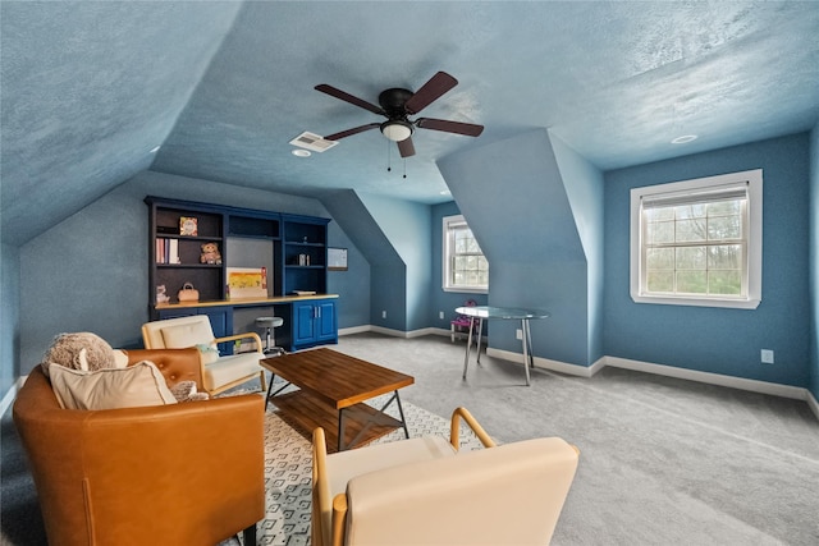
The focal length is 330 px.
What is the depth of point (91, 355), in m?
1.524
